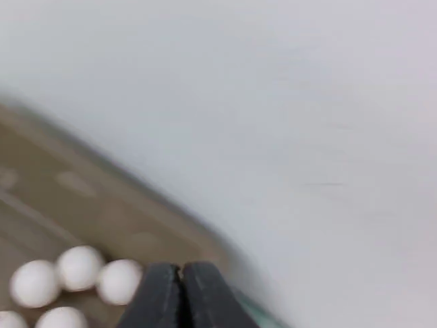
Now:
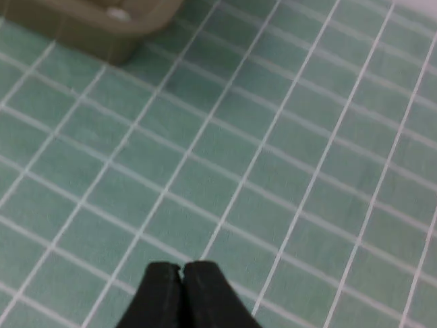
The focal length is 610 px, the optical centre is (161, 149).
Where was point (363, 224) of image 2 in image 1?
out of view
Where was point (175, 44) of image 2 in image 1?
out of view
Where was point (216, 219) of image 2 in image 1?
out of view
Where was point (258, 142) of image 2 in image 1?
out of view
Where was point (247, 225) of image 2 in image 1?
out of view
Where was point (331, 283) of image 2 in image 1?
out of view
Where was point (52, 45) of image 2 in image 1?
out of view
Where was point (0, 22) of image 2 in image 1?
out of view
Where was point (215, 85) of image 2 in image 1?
out of view
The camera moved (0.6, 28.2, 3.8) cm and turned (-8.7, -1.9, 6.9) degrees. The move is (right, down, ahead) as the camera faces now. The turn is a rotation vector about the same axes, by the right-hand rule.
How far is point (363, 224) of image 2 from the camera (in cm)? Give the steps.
Match in image 1: out of view, so can't triangulate
Depth by eye ~ 43.8 cm
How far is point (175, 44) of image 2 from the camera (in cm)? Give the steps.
Match in image 1: out of view, so can't triangulate
Depth by eye ~ 48.9 cm
